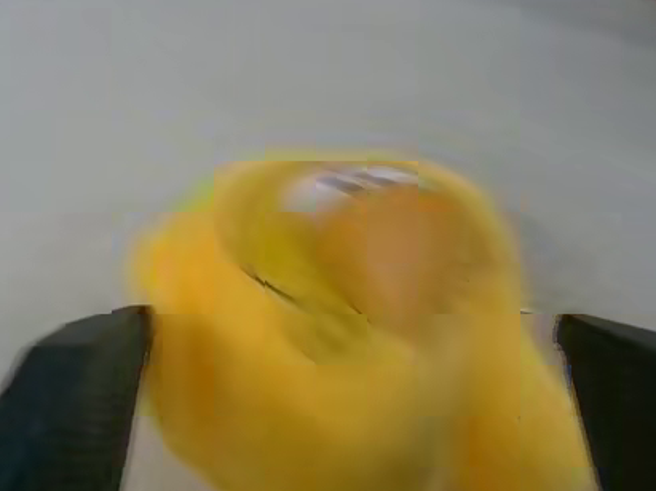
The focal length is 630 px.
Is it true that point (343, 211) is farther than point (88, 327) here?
Yes

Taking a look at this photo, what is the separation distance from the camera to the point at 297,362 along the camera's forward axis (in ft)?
0.31

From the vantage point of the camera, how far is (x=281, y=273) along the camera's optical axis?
0.345ft

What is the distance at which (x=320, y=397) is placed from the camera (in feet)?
0.29

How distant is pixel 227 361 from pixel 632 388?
0.188 feet

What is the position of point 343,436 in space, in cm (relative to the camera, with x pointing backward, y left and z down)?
(-8.6, -0.2, 2.7)

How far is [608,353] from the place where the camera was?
0.288ft

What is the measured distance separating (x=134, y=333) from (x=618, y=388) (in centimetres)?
6.9

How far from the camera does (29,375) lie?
0.227ft

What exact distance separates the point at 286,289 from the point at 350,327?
0.01 metres

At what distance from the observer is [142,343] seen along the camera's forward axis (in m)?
0.10

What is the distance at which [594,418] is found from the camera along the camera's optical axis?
9.0cm

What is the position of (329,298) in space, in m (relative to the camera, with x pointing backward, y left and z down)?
(-0.102, 0.000, 0.009)

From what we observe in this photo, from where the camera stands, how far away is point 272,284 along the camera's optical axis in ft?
0.34

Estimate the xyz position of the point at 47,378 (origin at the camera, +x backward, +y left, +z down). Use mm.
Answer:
(-69, 32, 15)

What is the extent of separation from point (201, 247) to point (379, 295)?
3.2 cm

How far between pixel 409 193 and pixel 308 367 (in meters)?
0.05

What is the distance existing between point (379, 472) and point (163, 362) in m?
0.04

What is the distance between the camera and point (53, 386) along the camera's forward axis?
68mm
